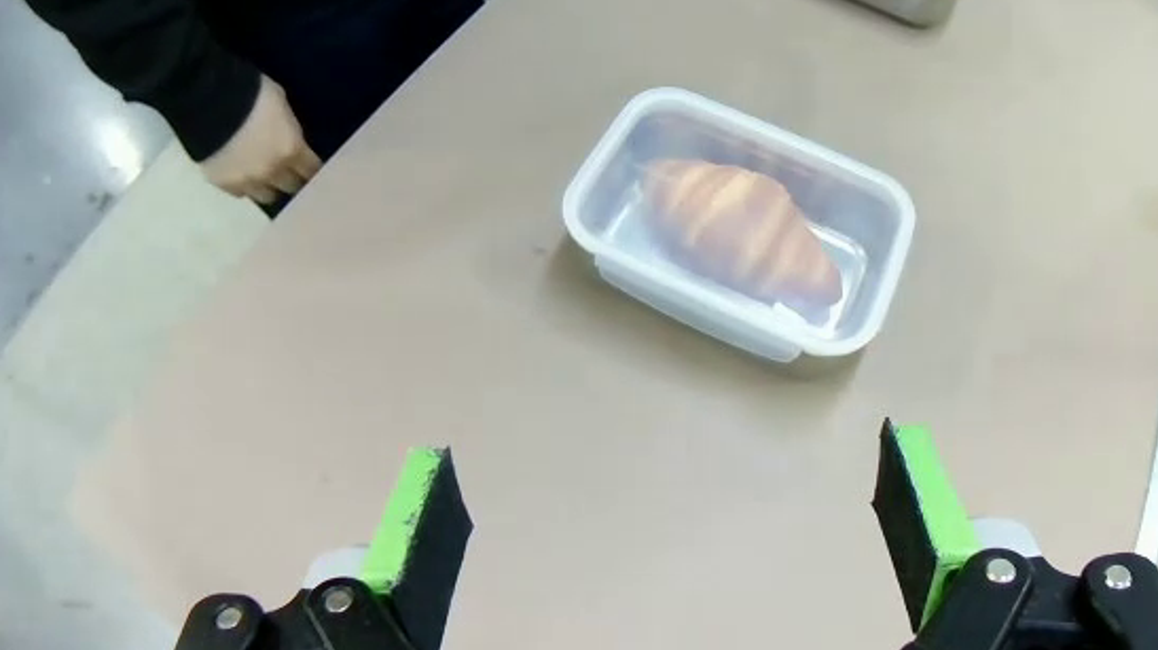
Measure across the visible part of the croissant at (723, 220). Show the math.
Real size: about 13.6 cm
Edge pixels: (644, 187), (836, 269)
Size in the image = sqrt((836 - 644)^2 + (269 - 187)^2) = 209 px
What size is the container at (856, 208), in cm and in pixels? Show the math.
Real size: about 19.8 cm
Edge pixels: (585, 163), (892, 295)
Size in the image = sqrt((892 - 585)^2 + (295 - 163)^2) = 334 px
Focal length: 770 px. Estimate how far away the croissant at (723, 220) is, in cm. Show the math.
Depth = focal length * real size / size in the image = 770 * 13.6 / 209 = 50.1 cm
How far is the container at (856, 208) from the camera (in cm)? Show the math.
Depth = focal length * real size / size in the image = 770 * 19.8 / 334 = 45.6 cm
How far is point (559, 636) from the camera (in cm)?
35.4
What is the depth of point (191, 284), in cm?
143.9
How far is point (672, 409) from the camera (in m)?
0.43
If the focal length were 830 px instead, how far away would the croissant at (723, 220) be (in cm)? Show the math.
Depth = focal length * real size / size in the image = 830 * 13.6 / 209 = 54.0 cm
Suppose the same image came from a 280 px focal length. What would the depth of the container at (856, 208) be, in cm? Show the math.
Depth = focal length * real size / size in the image = 280 * 19.8 / 334 = 16.6 cm
